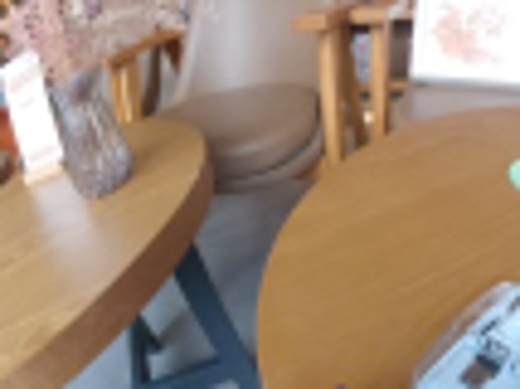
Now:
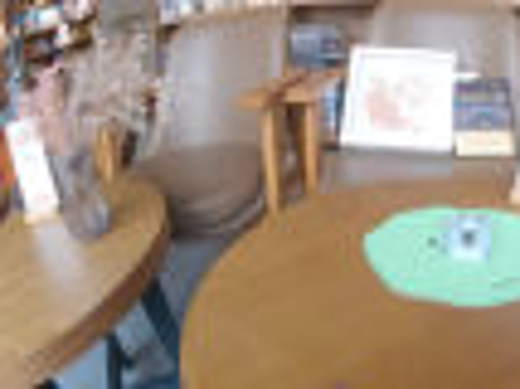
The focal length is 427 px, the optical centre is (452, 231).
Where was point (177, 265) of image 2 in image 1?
[210, 224]
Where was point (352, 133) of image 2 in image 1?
[423, 65]
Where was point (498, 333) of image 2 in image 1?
out of view
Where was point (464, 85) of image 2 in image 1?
out of view
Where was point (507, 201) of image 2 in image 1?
out of view
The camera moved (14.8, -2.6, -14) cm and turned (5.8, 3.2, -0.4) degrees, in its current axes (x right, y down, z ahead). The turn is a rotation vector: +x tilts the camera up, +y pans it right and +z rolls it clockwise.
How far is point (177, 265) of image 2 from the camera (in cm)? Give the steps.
Same point in image 1: (210, 224)
Lens distortion: too large to triangulate
Depth ~ 132.6 cm
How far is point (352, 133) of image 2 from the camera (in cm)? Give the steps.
Same point in image 1: (423, 65)
Lens distortion: too large to triangulate
Depth ~ 108.4 cm
